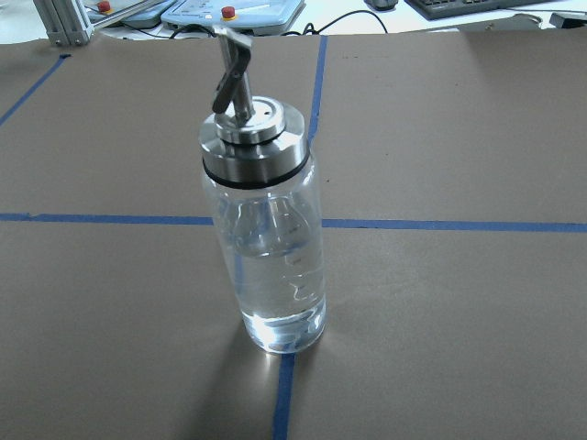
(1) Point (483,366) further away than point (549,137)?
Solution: nope
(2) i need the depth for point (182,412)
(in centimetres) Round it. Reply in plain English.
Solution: Judging by eye, point (182,412) is 27 cm from the camera.
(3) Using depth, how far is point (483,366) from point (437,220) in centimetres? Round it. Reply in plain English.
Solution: The straight-line distance between point (483,366) and point (437,220) is 13 cm.
